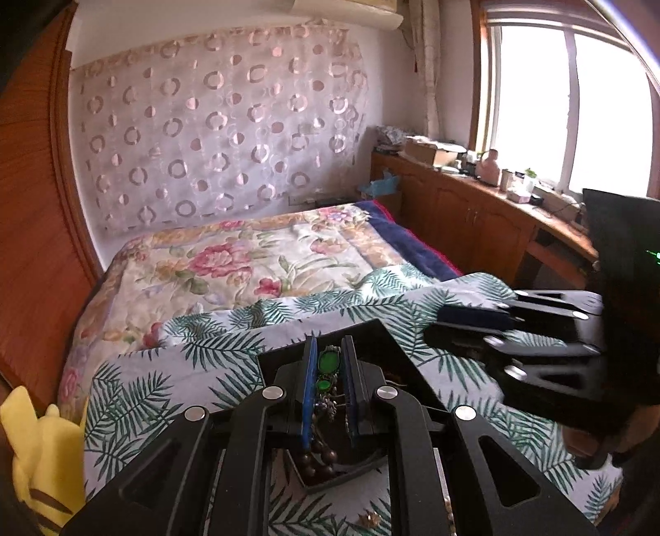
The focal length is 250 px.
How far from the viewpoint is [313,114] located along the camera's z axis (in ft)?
5.34

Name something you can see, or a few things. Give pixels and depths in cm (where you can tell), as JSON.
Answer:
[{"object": "yellow plush toy", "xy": [41, 454]}, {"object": "floral bedspread", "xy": [248, 264], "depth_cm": 93.7}, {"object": "black jewelry tray", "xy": [384, 342], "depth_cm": 24.2}, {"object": "cluttered wooden cabinet", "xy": [474, 206], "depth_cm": 124.9}, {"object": "green-stone pendant", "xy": [329, 362], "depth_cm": 11.8}]

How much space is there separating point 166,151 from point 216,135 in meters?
0.39

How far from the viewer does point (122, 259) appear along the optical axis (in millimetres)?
877

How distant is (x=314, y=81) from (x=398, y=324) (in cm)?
193.3

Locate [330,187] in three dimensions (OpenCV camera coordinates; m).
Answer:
(0.003, -0.772, 2.022)

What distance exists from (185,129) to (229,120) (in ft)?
1.09

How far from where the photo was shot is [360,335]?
0.25 metres

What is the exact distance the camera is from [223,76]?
3.988ft

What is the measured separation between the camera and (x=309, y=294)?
2.618 feet

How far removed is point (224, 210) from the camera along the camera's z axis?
180.4cm

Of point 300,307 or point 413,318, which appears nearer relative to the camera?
point 413,318

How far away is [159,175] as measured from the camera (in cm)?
142.4

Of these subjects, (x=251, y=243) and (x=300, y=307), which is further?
(x=251, y=243)

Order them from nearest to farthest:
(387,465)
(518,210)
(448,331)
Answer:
(448,331)
(387,465)
(518,210)

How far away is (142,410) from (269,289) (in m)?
0.62

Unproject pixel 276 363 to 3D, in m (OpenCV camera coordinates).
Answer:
(-0.048, 0.075, 0.218)

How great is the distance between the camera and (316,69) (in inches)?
55.58
